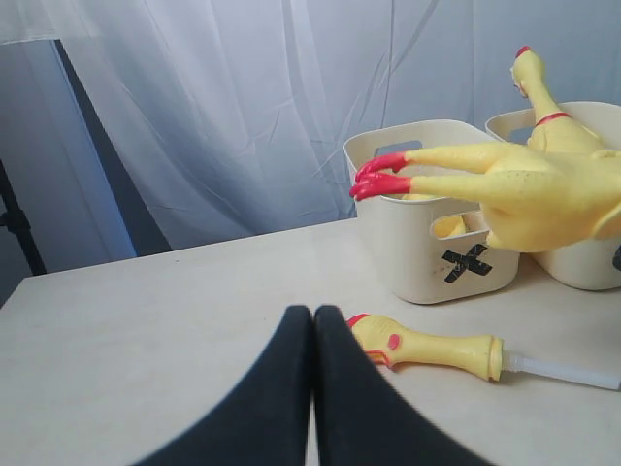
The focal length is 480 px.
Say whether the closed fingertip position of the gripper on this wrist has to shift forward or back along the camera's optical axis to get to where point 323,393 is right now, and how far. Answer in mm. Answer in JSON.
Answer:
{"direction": "back", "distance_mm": 35}

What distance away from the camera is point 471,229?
687 millimetres

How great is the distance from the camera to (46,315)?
668 millimetres

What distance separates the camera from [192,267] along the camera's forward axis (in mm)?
719

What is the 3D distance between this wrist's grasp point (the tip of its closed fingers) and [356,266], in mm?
542

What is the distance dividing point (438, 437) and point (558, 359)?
472 mm

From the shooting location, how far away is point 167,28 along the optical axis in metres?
0.80

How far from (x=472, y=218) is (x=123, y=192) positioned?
0.76 metres

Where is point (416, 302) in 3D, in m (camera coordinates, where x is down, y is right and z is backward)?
(0.107, 0.126, -0.559)

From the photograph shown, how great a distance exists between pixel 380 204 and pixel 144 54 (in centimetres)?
55.1

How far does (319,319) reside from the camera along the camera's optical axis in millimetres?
107

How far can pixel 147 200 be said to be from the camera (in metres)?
1.05

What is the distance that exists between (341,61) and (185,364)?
0.53 meters

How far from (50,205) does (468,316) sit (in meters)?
0.96

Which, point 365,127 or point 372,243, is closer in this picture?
point 372,243

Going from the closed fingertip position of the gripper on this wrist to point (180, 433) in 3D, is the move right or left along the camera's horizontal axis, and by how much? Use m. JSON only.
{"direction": "left", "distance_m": 0.123}

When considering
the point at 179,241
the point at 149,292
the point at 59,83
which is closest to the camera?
the point at 149,292

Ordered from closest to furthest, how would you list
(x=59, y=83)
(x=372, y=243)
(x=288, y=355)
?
(x=288, y=355)
(x=372, y=243)
(x=59, y=83)

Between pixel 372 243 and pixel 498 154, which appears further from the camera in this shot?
pixel 372 243

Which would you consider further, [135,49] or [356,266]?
[135,49]

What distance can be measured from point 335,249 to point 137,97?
48.4cm

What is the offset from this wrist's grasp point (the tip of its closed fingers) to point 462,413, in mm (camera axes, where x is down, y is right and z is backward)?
(148, 135, -310)

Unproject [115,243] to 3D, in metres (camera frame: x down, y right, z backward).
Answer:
(0.077, -0.464, -1.153)

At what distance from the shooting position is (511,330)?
1.669 feet

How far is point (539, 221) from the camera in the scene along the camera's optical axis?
1.049ft

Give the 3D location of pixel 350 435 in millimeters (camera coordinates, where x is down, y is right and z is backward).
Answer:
(30, 6, -65)

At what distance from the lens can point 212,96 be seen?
855 millimetres
